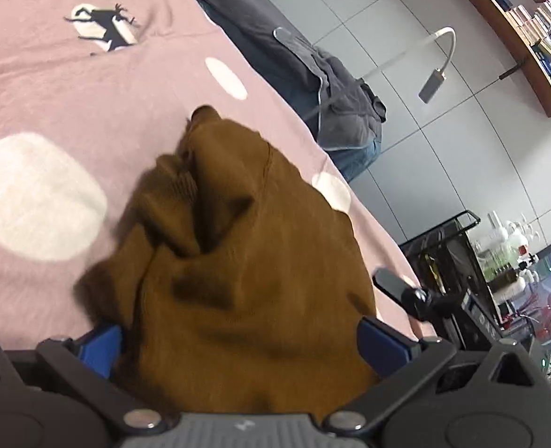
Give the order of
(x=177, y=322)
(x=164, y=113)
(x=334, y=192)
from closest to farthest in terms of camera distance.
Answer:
(x=177, y=322)
(x=164, y=113)
(x=334, y=192)

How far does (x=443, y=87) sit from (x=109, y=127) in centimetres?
145.8

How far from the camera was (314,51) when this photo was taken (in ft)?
2.789

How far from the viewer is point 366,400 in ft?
0.218

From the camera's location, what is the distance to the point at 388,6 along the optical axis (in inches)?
50.19

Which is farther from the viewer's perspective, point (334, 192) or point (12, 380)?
point (334, 192)

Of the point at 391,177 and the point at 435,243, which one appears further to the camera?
the point at 391,177

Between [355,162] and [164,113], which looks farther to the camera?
[355,162]

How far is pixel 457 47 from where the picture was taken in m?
1.202

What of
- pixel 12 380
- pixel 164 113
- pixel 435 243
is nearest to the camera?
pixel 12 380

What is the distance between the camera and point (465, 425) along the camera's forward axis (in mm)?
52

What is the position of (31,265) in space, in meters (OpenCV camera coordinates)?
(-0.084, 0.014, 0.099)

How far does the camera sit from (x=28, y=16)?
0.480ft

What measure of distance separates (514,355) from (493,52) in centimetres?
157.4

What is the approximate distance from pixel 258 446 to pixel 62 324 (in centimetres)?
8.4

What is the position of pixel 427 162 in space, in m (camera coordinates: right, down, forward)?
(0.646, -0.260, 1.366)

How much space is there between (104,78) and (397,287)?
0.254 meters

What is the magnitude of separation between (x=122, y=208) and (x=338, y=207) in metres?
0.321

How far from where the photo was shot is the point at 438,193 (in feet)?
4.502

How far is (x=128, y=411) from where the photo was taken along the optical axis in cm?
5.8

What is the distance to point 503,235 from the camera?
95.4 cm

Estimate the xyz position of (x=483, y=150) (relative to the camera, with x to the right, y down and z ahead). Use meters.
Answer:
(0.877, -0.307, 1.255)

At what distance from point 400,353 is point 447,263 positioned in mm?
995
